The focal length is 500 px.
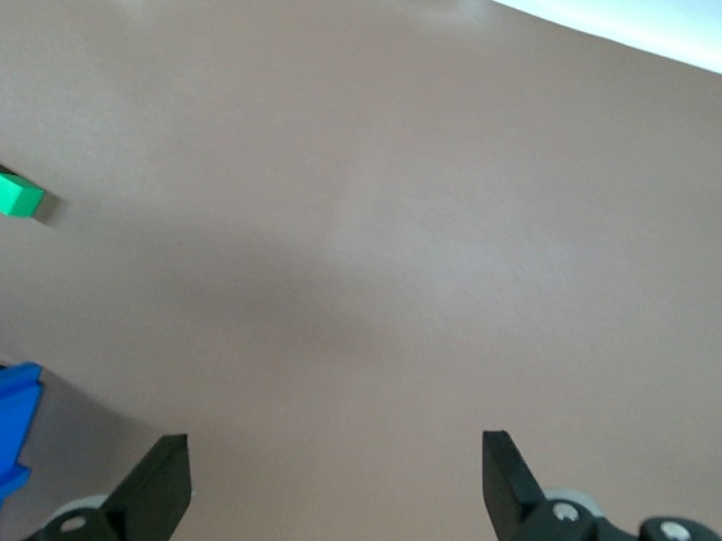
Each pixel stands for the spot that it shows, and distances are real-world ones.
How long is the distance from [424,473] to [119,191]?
0.46 m

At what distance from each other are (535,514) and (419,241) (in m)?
0.45

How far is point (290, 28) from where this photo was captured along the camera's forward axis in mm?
541

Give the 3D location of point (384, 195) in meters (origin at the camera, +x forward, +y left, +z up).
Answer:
(0.544, -0.026, 0.083)

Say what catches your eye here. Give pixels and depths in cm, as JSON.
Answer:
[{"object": "green cube", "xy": [12, 193], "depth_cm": 52.5}]

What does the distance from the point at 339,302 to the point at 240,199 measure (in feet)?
0.52

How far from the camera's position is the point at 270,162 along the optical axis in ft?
1.80

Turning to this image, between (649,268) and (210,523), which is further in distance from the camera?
(210,523)

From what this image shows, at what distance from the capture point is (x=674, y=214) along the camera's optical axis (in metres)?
0.53

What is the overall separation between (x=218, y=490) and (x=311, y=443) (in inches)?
4.68

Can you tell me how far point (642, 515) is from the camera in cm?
54.3

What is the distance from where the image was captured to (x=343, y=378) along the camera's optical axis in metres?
0.56

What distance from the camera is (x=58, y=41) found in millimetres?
557

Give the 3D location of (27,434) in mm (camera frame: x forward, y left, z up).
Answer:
(577, 382, -188)

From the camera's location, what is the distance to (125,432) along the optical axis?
1.872ft

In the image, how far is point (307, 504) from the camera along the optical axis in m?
0.56
